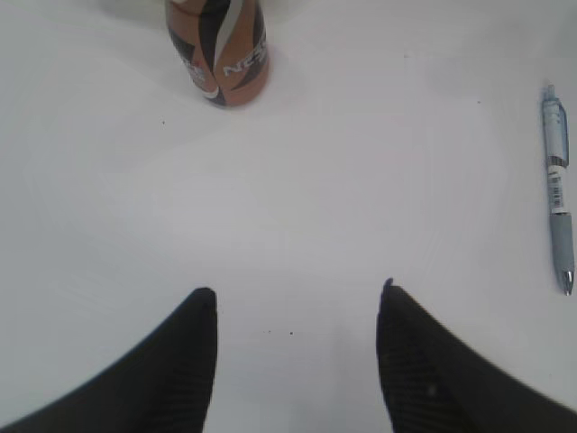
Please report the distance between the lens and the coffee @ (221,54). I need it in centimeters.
25.5
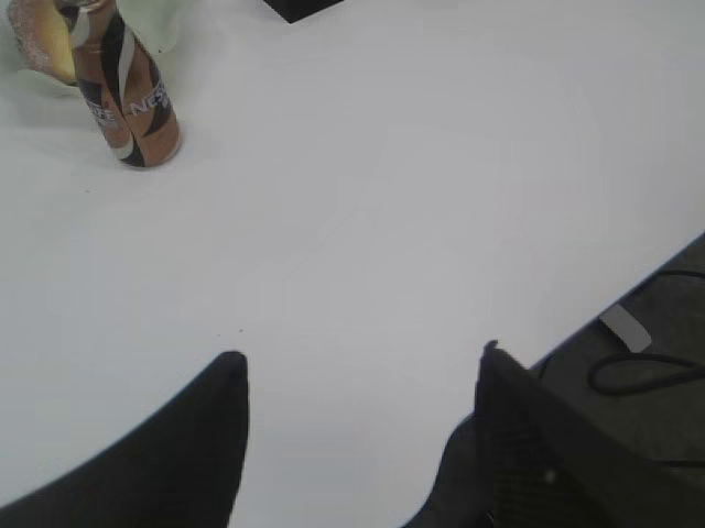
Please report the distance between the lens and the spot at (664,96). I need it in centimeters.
51.4
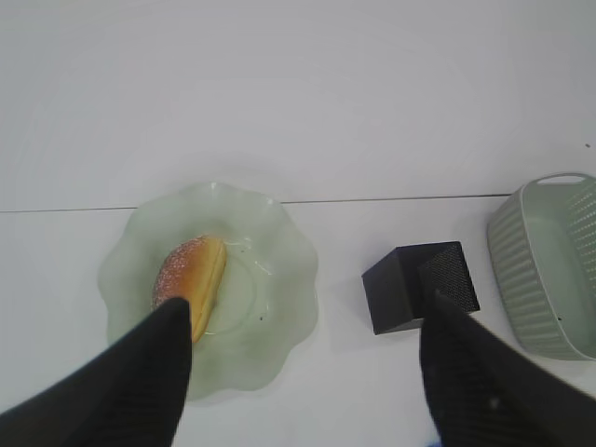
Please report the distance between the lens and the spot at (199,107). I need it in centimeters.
60.4
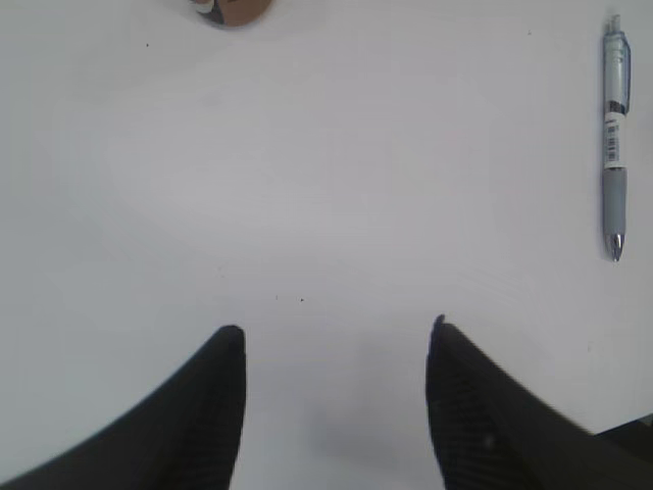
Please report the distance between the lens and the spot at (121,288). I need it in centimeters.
29.6
